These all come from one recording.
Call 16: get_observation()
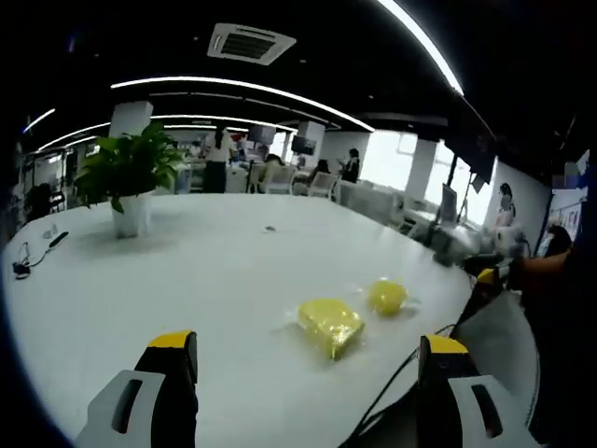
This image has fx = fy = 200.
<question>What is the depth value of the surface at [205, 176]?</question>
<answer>241.7 cm</answer>
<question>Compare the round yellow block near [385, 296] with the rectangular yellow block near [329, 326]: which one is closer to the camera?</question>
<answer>The rectangular yellow block</answer>
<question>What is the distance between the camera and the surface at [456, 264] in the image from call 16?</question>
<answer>73.5 cm</answer>
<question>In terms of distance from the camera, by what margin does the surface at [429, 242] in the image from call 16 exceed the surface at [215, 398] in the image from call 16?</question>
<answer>87.2 cm</answer>
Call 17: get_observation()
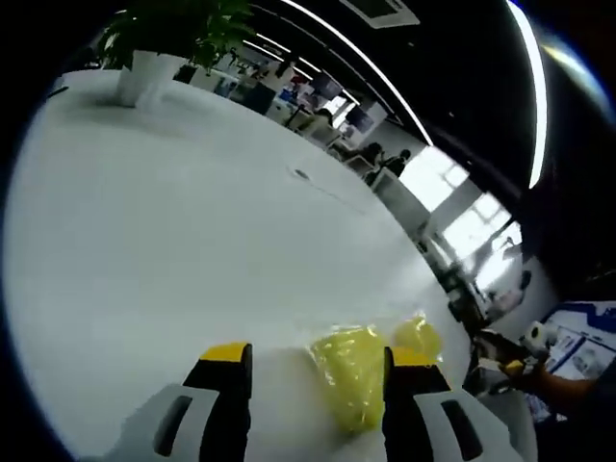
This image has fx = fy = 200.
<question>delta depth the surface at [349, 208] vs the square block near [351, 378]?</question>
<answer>42.1 cm</answer>
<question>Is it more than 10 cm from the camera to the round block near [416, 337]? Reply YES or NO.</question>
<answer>YES</answer>
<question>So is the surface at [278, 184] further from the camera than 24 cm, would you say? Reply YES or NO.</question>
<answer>YES</answer>
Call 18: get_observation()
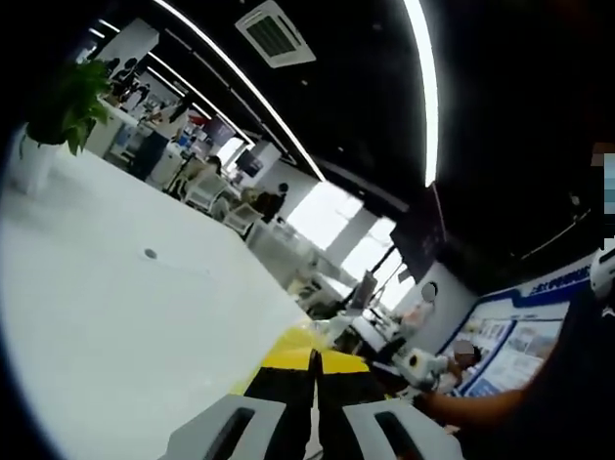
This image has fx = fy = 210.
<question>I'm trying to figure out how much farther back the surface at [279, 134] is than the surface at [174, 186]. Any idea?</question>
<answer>264.8 cm</answer>
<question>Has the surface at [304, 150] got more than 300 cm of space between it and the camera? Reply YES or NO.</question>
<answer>YES</answer>
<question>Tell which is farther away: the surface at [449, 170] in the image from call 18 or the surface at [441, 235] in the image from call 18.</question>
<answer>The surface at [449, 170] in the image from call 18</answer>
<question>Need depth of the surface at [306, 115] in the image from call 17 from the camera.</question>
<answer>256.9 cm</answer>
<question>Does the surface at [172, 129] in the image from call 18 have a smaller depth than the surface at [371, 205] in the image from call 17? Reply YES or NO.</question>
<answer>NO</answer>
